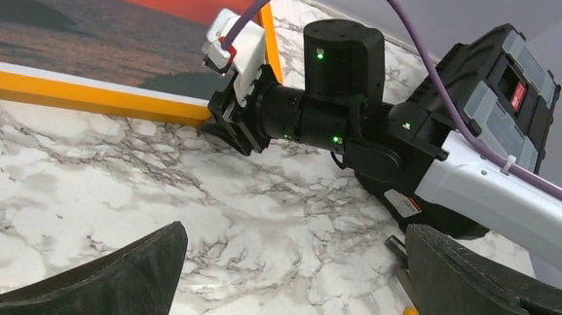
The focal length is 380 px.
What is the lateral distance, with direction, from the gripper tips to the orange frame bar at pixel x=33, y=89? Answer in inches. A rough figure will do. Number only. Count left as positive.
+11
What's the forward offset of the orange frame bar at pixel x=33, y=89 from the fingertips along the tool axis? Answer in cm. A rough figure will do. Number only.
24
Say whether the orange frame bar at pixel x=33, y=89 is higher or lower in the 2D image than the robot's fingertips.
higher
